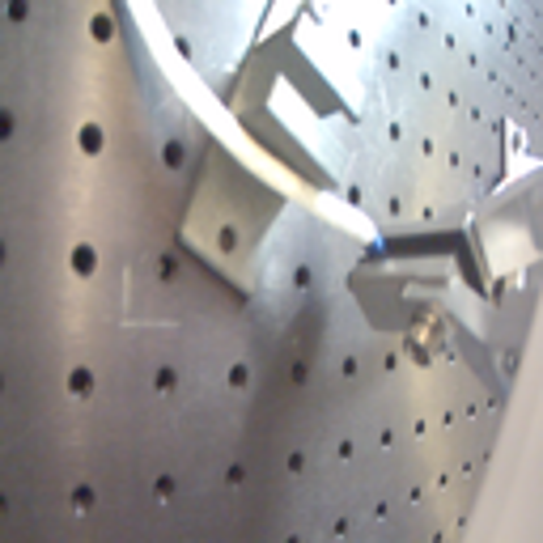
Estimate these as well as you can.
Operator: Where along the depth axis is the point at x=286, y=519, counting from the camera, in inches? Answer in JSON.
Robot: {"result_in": 5.7}
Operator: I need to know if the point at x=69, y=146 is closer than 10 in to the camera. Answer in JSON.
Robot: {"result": true}
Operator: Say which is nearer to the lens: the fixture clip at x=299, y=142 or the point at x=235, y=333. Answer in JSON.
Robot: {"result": "fixture clip at x=299, y=142"}
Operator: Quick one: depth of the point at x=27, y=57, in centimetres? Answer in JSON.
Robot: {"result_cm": 9.6}
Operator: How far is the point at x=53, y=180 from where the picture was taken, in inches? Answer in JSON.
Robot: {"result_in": 4.0}
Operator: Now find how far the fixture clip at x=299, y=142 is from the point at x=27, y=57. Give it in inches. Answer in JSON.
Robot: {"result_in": 2.9}
